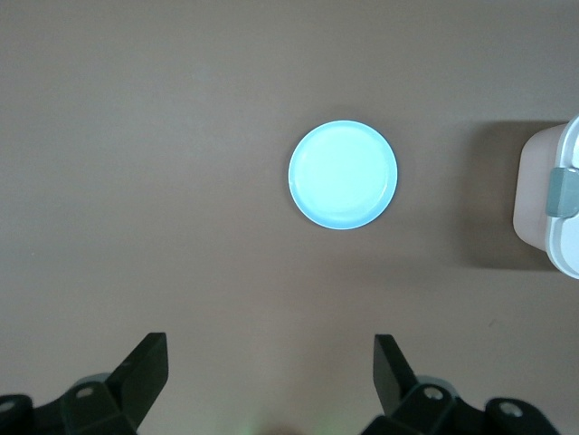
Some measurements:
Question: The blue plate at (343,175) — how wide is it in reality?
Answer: ~187 mm.

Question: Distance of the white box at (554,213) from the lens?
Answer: ~459 mm.

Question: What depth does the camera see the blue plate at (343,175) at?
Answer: ~613 mm.

